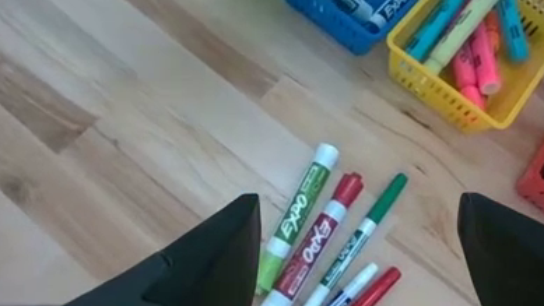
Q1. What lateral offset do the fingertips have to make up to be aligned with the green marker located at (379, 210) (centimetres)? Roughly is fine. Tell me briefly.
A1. I'd say 4 cm right.

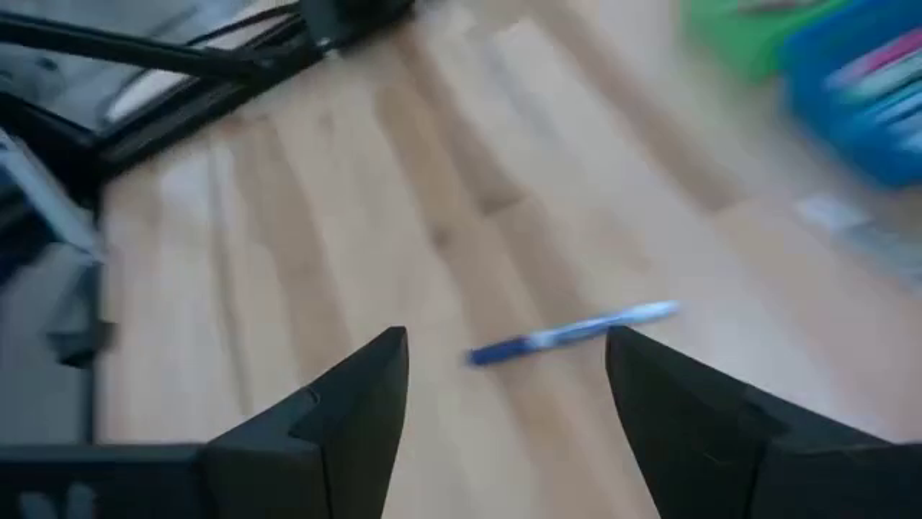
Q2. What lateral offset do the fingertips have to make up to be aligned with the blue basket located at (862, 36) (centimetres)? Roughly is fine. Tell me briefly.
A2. I'd say 25 cm right.

